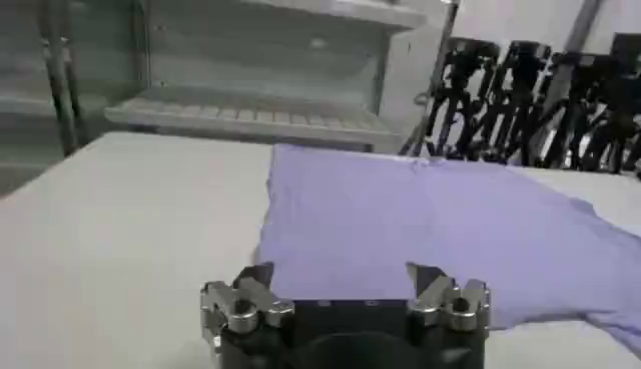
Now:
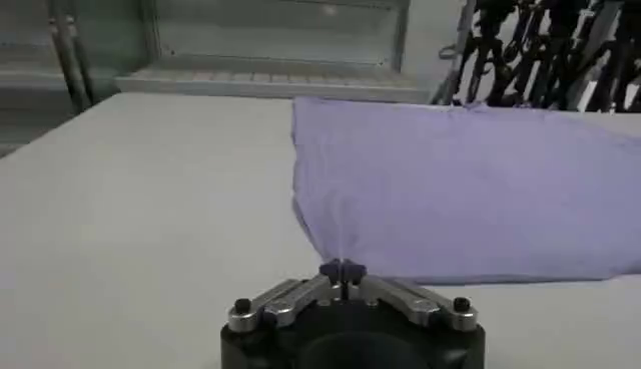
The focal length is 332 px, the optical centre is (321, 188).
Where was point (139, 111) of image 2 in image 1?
[128, 152]
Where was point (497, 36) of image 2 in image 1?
[465, 89]
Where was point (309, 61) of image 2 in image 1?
[294, 99]
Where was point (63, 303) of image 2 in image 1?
[55, 343]
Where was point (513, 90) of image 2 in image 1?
[480, 137]
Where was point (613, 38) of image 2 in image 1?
[567, 97]
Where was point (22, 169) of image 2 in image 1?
[17, 211]
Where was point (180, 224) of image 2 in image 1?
[161, 270]
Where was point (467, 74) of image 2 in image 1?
[438, 122]
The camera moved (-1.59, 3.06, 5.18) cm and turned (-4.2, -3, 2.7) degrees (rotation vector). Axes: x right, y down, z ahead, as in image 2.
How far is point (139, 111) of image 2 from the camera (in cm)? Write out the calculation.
Match in image 1: (128, 152)
Lens distortion: small
Without the rotation = (128, 152) rotated by (4.2, 3, -2.7) degrees = (147, 137)
Disparity in y = 137 - 111 = 26 px
Pixels from centre = 137 - 188 = -51 px
Depth = (focal length × move down - pixels from centre × move ahead) / disparity = (332 × 3.06 - (-51) × 5.18) / 26 = (1015.92 - (-264.18)) / 26 = 1280.1 / 26 = 49.2 cm
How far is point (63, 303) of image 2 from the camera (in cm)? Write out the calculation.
Match in image 1: (55, 343)
Lens distortion: small
Without the rotation = (55, 343) rotated by (4.2, 3, -2.7) degrees = (96, 320)
Disparity in x = 96 - 63 = 33 px
Pixels from centre = 96 - 321 = -225 px
Depth = (focal length × move right - pixels from centre × move ahead) / disparity = (332 × (-1.59) - (-225) × 5.18) / 33 = (-527.88 - (-1165.5)) / 33 = 637.62 / 33 = 19.3 cm
